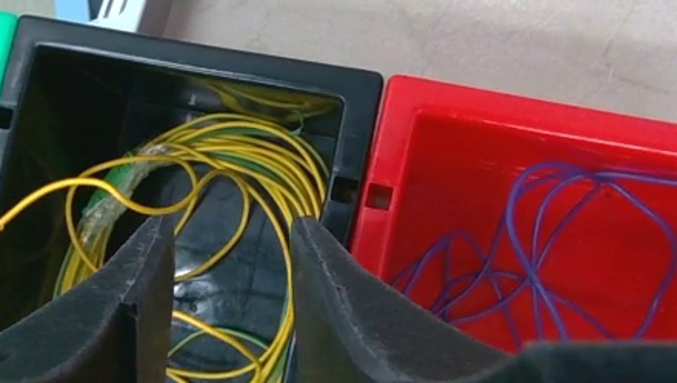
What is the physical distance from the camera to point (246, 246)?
0.265m

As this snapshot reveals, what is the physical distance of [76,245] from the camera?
24.3cm

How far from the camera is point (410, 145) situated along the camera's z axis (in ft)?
0.615

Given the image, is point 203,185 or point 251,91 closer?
point 251,91

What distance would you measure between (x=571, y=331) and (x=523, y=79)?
94mm

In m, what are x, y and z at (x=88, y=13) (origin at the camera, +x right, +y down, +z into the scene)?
(-0.103, -0.073, 0.260)

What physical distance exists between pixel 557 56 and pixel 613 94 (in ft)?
0.079

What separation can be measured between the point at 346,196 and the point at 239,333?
0.325 ft

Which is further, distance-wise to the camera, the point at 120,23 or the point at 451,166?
the point at 120,23

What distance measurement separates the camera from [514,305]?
0.253m

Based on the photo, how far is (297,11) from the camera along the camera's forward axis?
0.276 m

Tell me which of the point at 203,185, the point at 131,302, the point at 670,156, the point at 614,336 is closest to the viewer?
the point at 131,302

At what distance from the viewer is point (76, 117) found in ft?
0.760

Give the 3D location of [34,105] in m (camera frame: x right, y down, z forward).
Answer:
(-0.099, -0.028, 0.205)

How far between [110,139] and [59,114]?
43 mm

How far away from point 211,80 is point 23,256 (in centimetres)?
9.1

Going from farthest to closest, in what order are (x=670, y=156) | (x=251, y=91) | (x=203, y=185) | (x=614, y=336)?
(x=203, y=185) → (x=614, y=336) → (x=251, y=91) → (x=670, y=156)

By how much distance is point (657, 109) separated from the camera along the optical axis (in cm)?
26.0

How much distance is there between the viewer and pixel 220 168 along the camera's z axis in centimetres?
25.6

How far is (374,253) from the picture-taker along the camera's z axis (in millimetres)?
186

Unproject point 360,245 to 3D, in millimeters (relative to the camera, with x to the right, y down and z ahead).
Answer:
(5, 15, 186)

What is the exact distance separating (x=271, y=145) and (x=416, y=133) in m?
0.082

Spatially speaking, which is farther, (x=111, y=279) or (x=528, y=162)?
(x=528, y=162)
